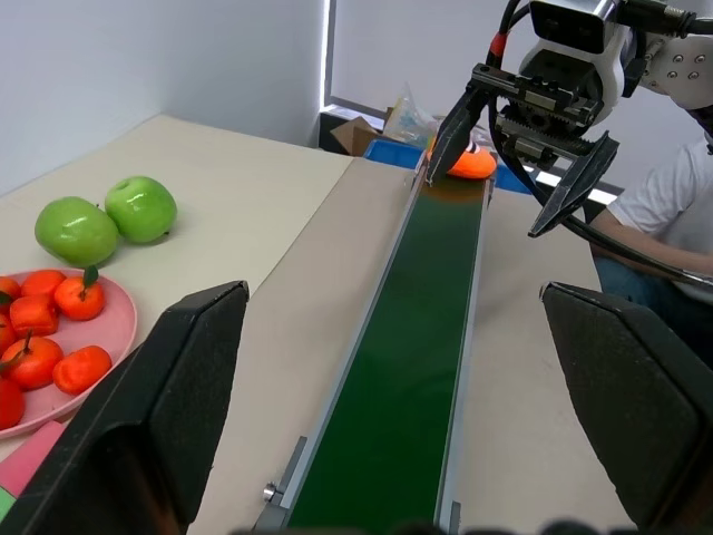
Query: the point at (310, 224) further from lens than the point at (396, 433)
Yes or no?
Result: Yes.
Query: How far off is the point at (672, 445) from the point at (396, 433)? No need to be exact.
Result: I'd say 23 cm.
Query: Give me the range from the camera to the point at (427, 201). No need to be exact.
Result: The camera is 51 cm from the point at (427, 201).
Query: Check which of the point at (409, 213) and the point at (672, 445) is farther from the camera.
Result: The farther one is the point at (409, 213).
Query: What's the depth to the point at (20, 516)? No need to be exact.
Result: Somewhere near 5 cm.
